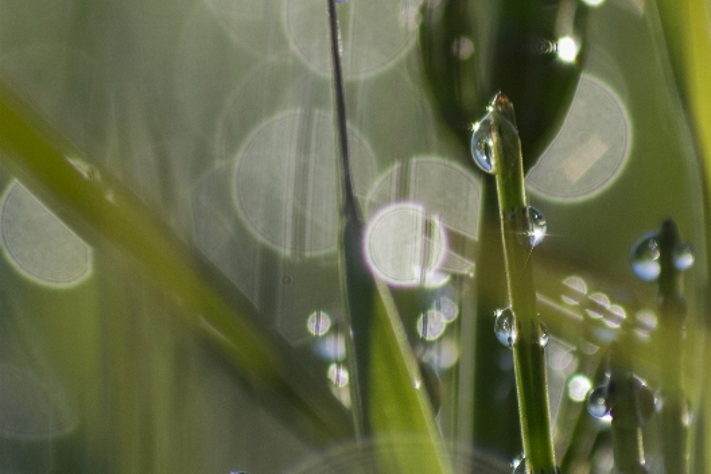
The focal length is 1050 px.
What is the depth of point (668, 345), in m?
0.049
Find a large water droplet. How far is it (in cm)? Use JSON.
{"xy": [482, 144], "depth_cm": 4.9}
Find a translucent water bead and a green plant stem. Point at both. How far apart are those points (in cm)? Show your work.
Translucent water bead: at (486, 140), depth ≈ 4.8 cm
Green plant stem: at (521, 294), depth ≈ 4.3 cm
Offset in the image plane ≈ 0.7 cm
Depth offset = 4.8 − 4.3 = 0.5 cm
Distance = √(offset in the image plane² + depth offset²) = √(0.7² + 0.5²) = 0.9 cm
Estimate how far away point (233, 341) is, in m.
0.055
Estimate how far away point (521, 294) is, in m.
0.043
